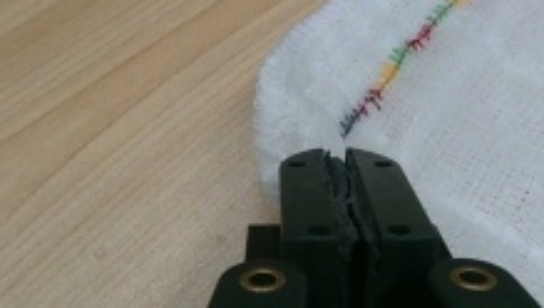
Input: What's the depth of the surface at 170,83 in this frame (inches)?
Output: 6.0 inches.
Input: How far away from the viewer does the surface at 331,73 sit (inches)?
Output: 5.4 inches.
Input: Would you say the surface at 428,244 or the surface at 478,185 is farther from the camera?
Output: The surface at 478,185.
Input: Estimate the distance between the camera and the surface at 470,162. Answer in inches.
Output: 5.4 inches.
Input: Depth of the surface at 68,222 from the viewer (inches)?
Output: 5.1 inches.
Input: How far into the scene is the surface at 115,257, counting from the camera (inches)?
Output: 4.9 inches.
